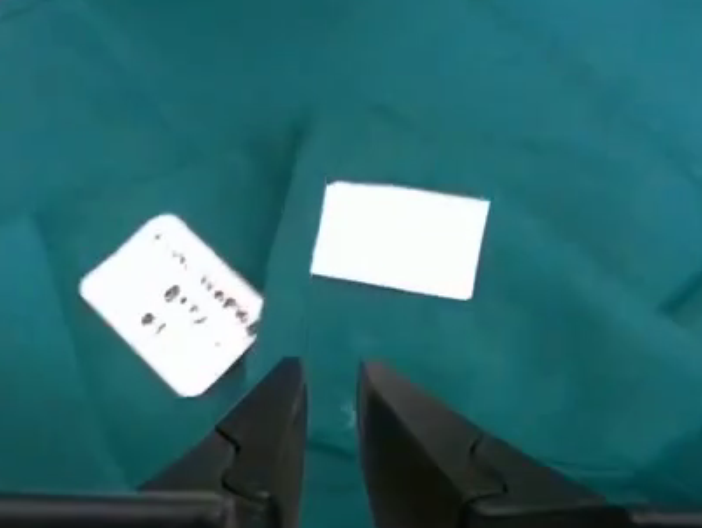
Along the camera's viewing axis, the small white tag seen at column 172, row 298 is 17cm out.
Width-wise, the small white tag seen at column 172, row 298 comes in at 5cm.
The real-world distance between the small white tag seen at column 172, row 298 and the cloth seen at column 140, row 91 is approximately 7cm.
